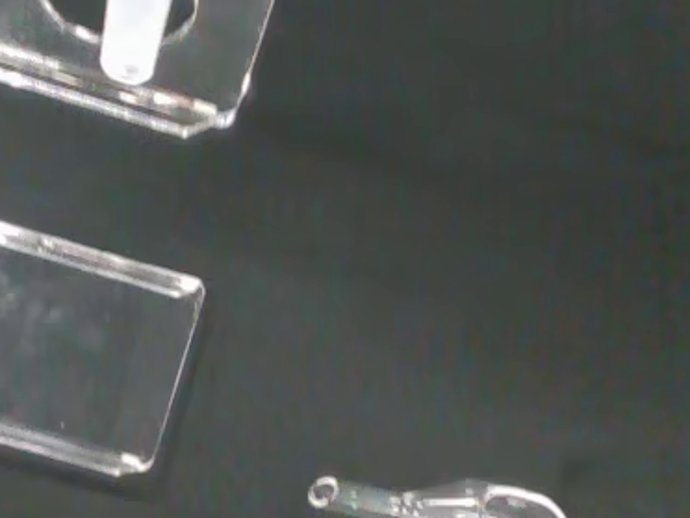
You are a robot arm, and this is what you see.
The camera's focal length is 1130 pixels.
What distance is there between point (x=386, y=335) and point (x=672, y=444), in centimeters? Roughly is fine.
14 cm
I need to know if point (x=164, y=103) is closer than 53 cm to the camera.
Yes
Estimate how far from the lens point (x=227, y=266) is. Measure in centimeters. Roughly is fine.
51 cm
